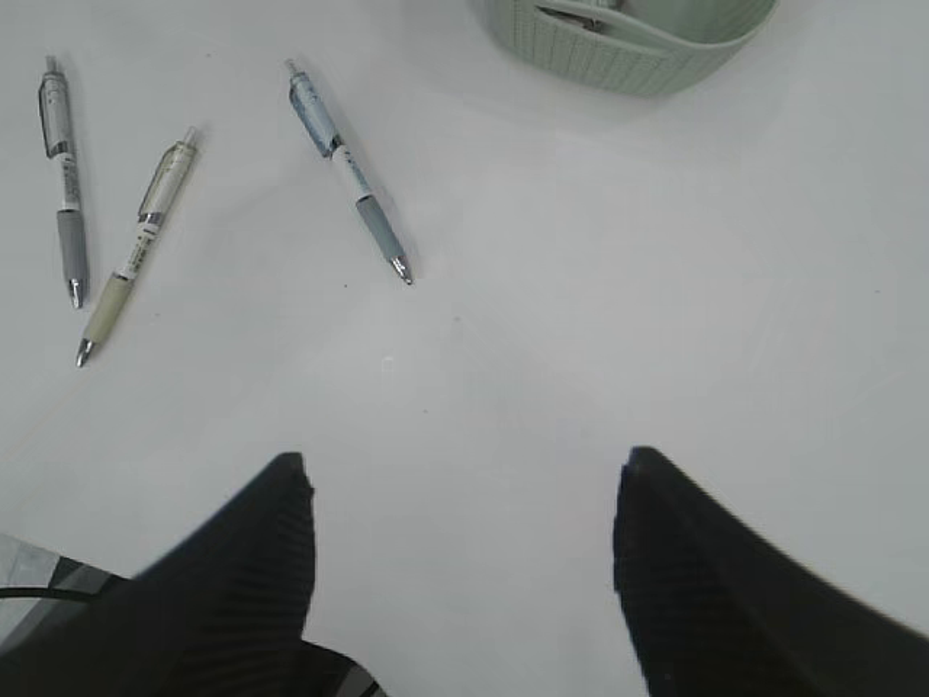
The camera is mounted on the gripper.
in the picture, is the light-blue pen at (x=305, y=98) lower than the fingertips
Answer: No.
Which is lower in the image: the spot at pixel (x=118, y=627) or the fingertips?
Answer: In the image, the spot at pixel (x=118, y=627) appears lower than the fingertips.
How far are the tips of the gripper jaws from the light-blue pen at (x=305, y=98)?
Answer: Looks like 346 mm.
